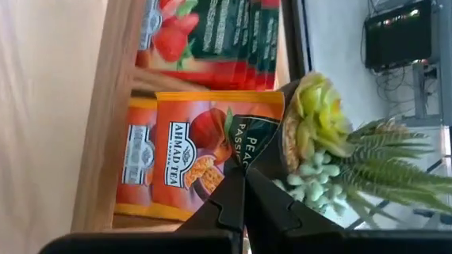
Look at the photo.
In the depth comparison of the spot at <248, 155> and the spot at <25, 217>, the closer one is the spot at <248, 155>.
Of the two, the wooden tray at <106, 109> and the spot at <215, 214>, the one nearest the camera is the spot at <215, 214>.
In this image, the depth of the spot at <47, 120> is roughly 5.5 inches.
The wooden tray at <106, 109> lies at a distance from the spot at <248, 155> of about 3.0 inches.
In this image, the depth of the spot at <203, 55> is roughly 5.6 inches.
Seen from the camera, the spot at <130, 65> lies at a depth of 5.1 inches.
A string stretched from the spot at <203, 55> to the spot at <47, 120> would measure 3.7 inches.
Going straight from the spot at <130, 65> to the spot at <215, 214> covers 3.8 inches.
